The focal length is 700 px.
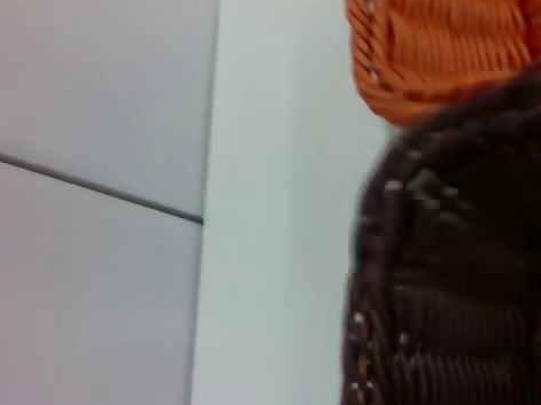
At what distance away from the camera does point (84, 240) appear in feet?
1.284

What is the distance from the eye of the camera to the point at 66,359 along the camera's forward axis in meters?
0.372

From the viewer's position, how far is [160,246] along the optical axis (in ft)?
1.435

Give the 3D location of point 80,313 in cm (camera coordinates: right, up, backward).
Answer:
(-10.5, -6.2, -38.3)

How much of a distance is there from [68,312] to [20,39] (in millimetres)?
150

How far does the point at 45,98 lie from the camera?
38.6 centimetres

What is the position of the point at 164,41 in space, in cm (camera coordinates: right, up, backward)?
(-7.1, 10.8, -47.4)

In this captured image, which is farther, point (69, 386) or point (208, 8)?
point (208, 8)

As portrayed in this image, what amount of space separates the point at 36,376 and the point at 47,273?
0.176 ft

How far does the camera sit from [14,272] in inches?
14.01

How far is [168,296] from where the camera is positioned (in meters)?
0.436

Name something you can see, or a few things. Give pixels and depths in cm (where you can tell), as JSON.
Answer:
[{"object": "orange basket", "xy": [440, 23], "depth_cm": 37.6}, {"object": "brown basket", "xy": [486, 322]}]

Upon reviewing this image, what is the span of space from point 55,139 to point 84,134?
0.069 feet

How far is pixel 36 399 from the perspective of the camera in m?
0.357

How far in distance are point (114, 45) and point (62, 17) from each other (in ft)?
0.127

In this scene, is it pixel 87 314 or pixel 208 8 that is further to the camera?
pixel 208 8

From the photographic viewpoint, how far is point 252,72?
490 millimetres
